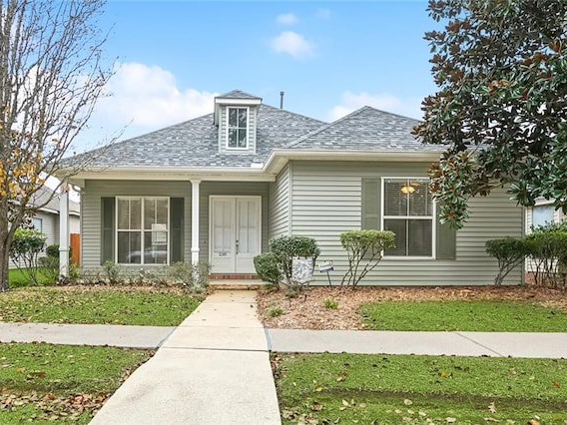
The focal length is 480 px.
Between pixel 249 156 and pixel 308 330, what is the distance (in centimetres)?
779

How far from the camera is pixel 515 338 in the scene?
6146mm

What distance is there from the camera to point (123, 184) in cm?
1320

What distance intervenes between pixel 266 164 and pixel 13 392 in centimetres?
794

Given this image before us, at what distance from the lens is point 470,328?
6.75 m

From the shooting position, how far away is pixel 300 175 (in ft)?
34.3

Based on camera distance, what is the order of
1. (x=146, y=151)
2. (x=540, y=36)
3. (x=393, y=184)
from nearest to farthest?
(x=540, y=36) → (x=393, y=184) → (x=146, y=151)

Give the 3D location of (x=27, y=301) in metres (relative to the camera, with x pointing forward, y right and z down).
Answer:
(8.47, -4.58, 1.60)

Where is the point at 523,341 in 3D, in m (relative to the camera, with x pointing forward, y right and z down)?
(5.97, 2.98, 1.61)

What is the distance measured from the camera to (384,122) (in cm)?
1198

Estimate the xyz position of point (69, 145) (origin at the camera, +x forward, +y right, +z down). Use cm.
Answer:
(1104, -499, -157)

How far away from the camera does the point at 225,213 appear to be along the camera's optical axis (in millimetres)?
13461

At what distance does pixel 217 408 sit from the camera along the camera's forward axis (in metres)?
3.57

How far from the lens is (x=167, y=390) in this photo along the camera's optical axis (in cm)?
390

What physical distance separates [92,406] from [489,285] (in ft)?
31.1

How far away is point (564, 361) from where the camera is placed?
16.4 feet

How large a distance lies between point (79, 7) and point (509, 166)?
9849 millimetres

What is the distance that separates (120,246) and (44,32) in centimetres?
566

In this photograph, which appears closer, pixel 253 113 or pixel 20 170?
pixel 20 170

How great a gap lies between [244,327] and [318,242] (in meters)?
4.26

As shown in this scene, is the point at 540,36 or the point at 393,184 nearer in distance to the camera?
the point at 540,36

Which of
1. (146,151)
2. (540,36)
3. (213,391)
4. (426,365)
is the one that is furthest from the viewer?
(146,151)

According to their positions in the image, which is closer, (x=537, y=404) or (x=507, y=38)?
(x=537, y=404)
